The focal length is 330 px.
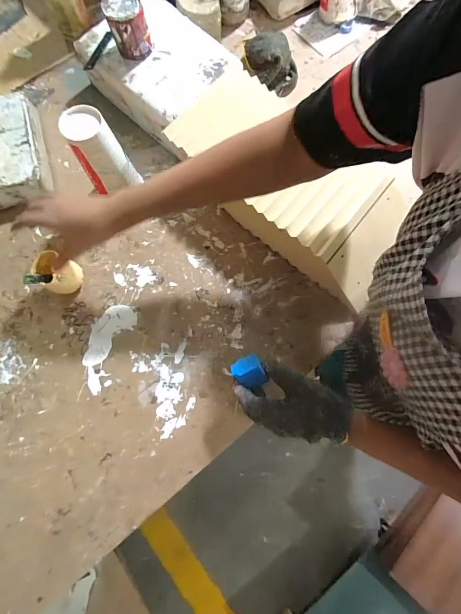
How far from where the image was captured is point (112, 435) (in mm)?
535

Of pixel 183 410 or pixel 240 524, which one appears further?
pixel 240 524

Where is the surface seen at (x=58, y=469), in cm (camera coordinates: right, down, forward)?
(-25.9, 24.4, 52.9)

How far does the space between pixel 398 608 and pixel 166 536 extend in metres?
0.817

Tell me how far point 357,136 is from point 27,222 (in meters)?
0.424

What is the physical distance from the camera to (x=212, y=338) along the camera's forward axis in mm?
561

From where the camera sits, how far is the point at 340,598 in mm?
1094

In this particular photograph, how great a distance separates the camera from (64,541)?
0.508 metres

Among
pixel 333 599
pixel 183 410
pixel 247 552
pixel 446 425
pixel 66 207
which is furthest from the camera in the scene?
pixel 247 552

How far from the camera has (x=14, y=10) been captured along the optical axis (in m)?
0.758

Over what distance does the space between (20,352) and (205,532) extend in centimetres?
97.2

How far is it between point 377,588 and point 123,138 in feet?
4.915

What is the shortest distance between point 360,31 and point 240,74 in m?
0.378

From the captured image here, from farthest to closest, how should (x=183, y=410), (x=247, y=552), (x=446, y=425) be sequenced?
(x=247, y=552)
(x=183, y=410)
(x=446, y=425)

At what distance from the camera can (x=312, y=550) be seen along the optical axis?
49.09 inches

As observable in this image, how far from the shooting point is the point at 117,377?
55.8cm

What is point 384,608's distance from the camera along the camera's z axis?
1.094 m

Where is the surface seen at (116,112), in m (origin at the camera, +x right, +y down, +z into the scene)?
(-0.237, -0.410, 0.676)

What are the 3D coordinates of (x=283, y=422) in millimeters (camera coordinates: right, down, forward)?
(69, 145, 423)

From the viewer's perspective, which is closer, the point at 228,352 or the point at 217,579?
the point at 228,352

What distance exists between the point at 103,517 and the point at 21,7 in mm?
1087

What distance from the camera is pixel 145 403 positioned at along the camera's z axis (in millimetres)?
542

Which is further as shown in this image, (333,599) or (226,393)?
(333,599)
